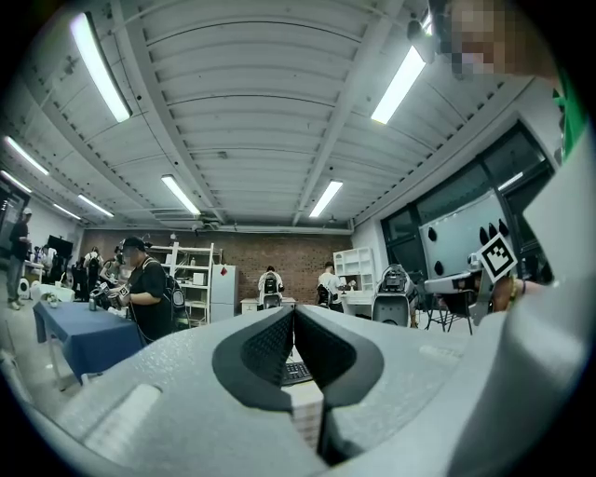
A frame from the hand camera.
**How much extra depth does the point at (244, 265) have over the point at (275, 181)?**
around 1.17 m

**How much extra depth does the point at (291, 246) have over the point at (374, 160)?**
around 2.08 m

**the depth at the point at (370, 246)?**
around 3.53 m

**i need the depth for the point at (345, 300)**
around 3.10 m

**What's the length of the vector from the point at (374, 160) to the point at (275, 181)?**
around 1.75 m

